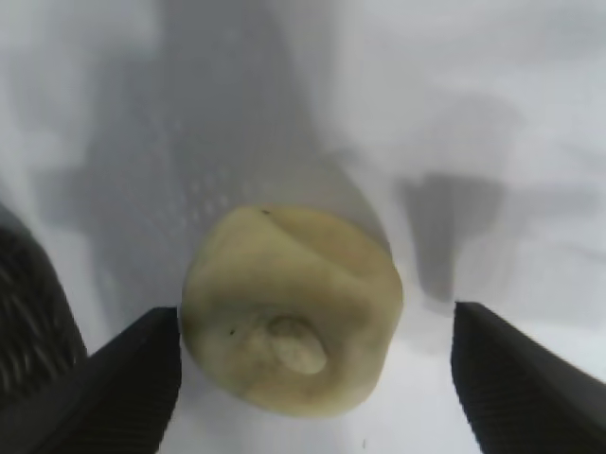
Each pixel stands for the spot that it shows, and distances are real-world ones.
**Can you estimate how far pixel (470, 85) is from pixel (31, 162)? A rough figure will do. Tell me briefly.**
Just about 0.15 m.

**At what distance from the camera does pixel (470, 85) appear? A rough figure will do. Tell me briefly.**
I'd estimate 0.13 m.

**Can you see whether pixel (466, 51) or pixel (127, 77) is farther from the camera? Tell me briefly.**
Pixel (127, 77).

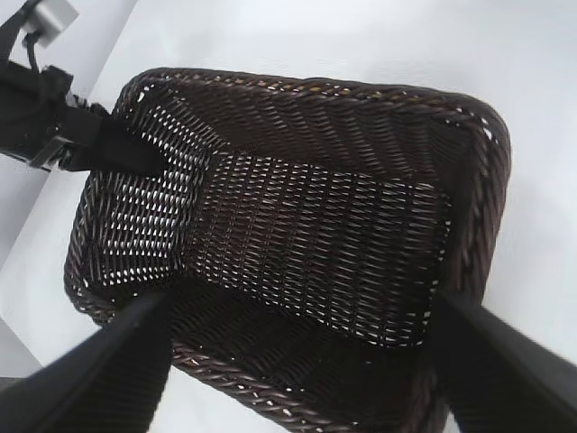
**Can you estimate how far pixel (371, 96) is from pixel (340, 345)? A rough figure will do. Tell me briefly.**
Just about 0.18 m.

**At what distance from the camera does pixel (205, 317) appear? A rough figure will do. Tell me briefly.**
I'd estimate 0.35 m.

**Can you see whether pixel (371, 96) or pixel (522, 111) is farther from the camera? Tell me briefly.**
Pixel (522, 111).

